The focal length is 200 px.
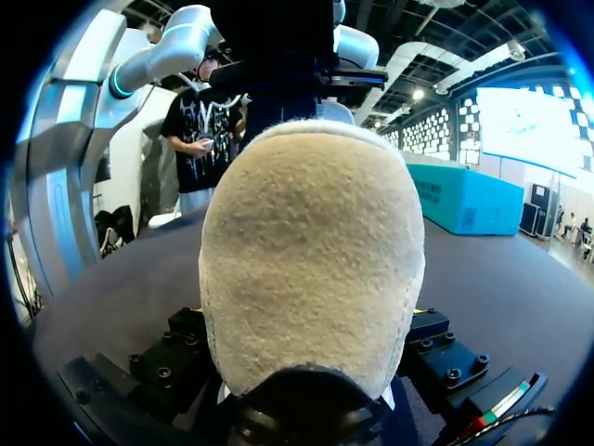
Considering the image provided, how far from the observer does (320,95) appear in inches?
4.20

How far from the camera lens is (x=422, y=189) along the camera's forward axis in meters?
0.46

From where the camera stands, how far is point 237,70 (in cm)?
9.1

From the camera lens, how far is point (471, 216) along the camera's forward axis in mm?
315

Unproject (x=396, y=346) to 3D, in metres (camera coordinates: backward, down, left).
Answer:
(-0.050, 0.038, -0.028)

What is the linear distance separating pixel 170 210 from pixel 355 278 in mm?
2874

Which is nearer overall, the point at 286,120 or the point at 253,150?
the point at 253,150

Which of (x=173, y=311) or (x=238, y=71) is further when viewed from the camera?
(x=173, y=311)

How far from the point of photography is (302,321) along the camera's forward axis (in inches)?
1.77

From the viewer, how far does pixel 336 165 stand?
0.05 meters

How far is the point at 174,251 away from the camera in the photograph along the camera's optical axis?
241 millimetres

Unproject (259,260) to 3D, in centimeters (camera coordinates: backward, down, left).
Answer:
(-4.9, 0.8, 1.3)

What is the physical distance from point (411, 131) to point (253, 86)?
7.06 metres

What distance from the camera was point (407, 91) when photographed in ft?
13.91

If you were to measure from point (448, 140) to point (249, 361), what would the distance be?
257.24 inches

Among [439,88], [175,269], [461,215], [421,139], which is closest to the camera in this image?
[175,269]

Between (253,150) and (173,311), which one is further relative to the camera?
(173,311)

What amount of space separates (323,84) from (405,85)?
6.31 meters

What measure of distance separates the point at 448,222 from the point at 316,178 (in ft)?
1.41

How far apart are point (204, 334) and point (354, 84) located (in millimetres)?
163

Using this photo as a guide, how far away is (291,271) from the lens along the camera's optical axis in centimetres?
4.7

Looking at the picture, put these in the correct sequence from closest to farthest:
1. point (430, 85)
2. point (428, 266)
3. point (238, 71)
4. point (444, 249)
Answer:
point (238, 71), point (428, 266), point (444, 249), point (430, 85)

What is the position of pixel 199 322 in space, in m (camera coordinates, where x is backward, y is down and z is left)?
(-0.067, 0.040, 0.047)
